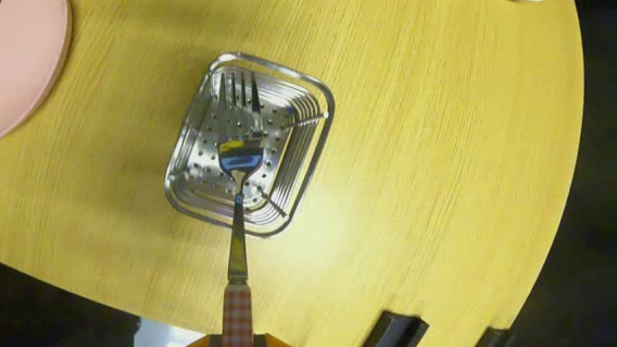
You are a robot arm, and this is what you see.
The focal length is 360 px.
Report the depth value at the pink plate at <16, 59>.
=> Approximately 0.226 m.
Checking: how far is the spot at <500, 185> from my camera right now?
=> Approximately 0.348 m.
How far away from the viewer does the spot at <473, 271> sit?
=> Approximately 0.347 m.
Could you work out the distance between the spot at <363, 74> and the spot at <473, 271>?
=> Approximately 0.257 m.
